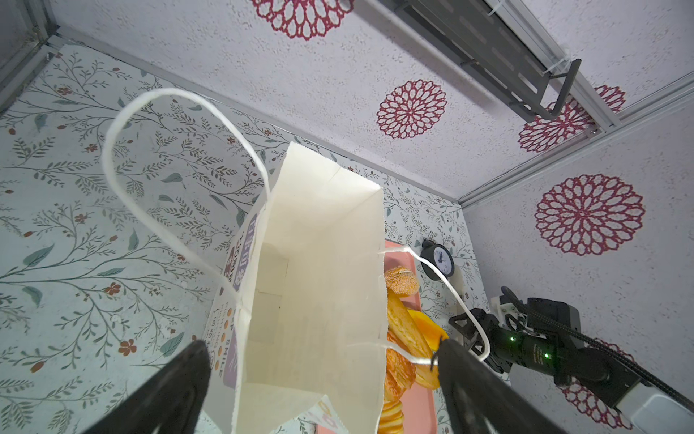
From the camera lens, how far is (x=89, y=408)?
28.0 cm

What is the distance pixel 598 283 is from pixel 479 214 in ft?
1.182

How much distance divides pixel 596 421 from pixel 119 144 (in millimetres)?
1120

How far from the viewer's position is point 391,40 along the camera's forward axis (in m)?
0.486

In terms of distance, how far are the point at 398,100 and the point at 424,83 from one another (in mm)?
67

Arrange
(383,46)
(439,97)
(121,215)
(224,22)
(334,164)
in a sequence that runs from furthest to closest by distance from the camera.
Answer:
(439,97) > (383,46) > (224,22) > (121,215) > (334,164)

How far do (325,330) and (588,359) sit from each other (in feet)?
1.401

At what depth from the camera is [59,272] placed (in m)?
0.312

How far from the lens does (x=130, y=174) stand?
0.399 meters

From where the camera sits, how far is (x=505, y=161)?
78.2 cm

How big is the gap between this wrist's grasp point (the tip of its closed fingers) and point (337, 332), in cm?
17.3

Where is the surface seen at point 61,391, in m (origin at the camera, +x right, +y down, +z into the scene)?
(-0.302, 0.189, 0.275)

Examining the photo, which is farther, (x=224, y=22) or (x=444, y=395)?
(x=224, y=22)

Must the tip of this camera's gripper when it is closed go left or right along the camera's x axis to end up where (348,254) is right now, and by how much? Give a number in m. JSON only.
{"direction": "right", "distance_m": 0.025}

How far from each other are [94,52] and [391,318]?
73.7 centimetres

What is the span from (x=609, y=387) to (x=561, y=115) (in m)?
0.584

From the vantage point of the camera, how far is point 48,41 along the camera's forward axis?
0.433 metres

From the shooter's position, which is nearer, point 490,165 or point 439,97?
point 439,97

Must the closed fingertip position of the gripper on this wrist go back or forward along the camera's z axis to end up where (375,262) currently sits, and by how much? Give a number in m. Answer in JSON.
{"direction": "forward", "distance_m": 0.141}

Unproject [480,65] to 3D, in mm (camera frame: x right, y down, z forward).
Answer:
(257, -235, 408)

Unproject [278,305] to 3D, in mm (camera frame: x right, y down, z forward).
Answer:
(-86, 148, 427)

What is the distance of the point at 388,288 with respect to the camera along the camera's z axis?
0.523 meters

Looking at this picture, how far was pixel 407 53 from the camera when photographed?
0.506 metres

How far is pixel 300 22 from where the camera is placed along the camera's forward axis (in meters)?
0.461

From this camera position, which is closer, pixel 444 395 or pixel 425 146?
pixel 444 395

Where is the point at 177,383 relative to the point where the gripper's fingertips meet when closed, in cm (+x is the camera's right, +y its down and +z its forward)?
(-4.5, -0.3, -2.0)

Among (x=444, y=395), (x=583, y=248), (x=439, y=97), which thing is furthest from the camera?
(x=583, y=248)
